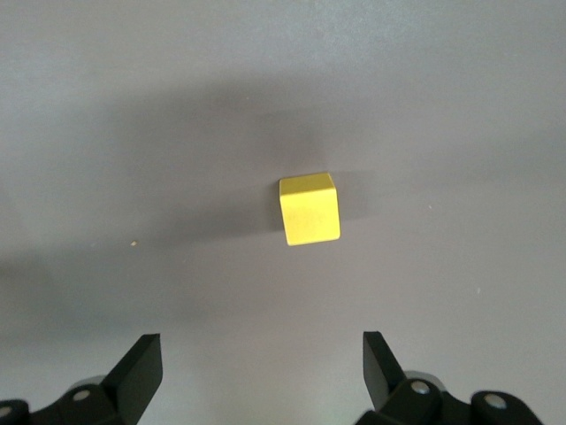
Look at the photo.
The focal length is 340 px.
- check: width of the yellow block < 0.02m?
a: No
b: Yes
- a
